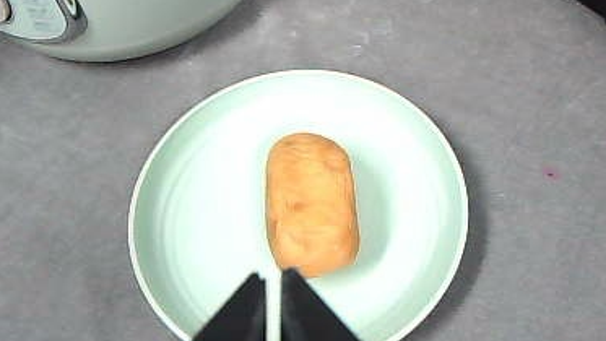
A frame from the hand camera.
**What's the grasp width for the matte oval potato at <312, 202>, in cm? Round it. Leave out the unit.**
5

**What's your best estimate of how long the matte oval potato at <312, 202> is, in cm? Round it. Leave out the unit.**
9

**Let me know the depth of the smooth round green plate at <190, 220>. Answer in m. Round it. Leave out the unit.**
0.45

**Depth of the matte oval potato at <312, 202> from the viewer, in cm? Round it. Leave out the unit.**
40

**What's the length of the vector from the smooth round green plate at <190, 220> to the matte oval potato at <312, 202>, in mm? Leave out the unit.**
94

